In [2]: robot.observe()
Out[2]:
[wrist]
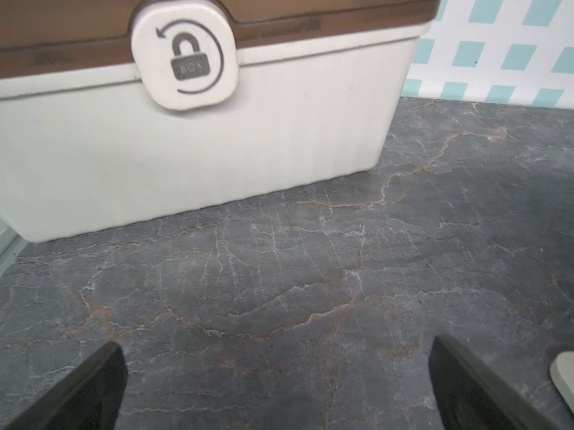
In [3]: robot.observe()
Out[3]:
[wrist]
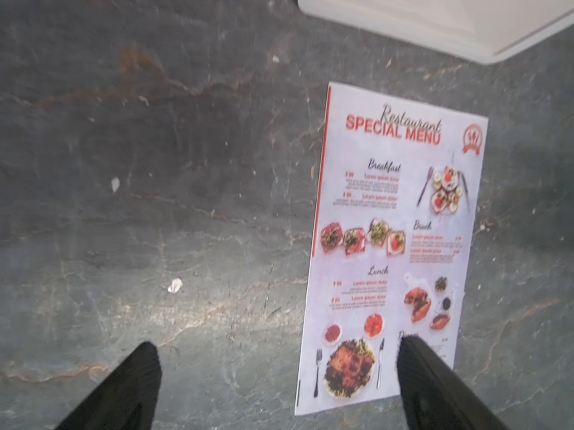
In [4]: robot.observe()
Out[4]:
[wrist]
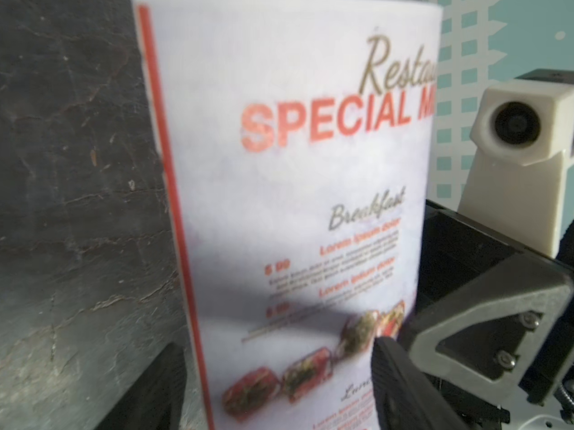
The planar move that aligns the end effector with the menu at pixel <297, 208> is 0.2 in to the right and 2.0 in up.
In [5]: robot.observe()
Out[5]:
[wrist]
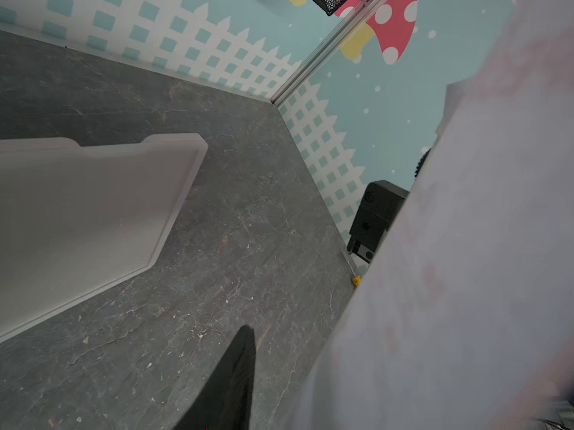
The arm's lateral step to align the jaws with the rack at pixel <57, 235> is 7.8 in to the left.
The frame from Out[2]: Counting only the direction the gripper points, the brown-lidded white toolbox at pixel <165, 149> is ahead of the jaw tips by 5.2 in.
